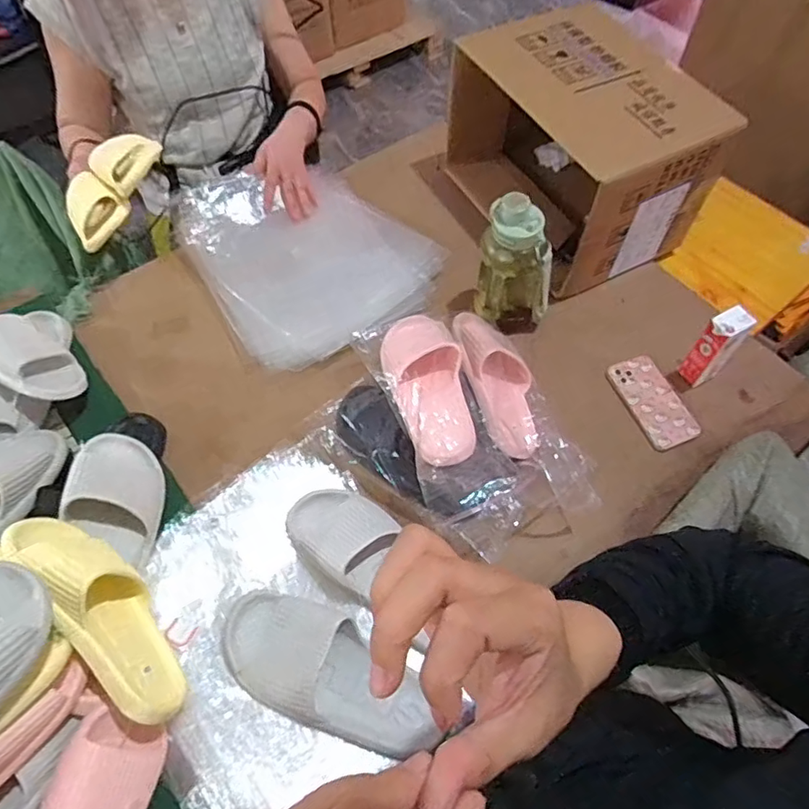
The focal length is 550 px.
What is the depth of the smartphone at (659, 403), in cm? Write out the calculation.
Edges: (624, 360), (680, 445)
True span across the line of sight ≈ 16.2 cm
Span in pixels = √((680 - 624)² + (445 - 360)²) = 102 px
Distance from the camera = focal length · true span / span in pixels = 550 · 16.2 / 102 = 87.4 cm
